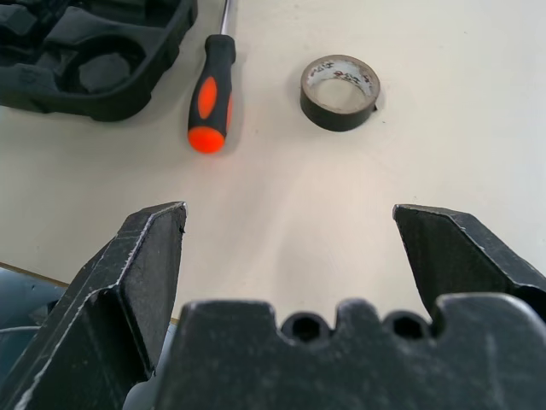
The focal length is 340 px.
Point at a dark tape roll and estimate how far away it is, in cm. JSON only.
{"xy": [342, 67], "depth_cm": 24.2}
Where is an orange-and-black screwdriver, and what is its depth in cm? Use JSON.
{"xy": [209, 120], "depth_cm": 20.8}
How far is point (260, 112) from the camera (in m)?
0.241
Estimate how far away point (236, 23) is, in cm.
27.9
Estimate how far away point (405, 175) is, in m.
0.219
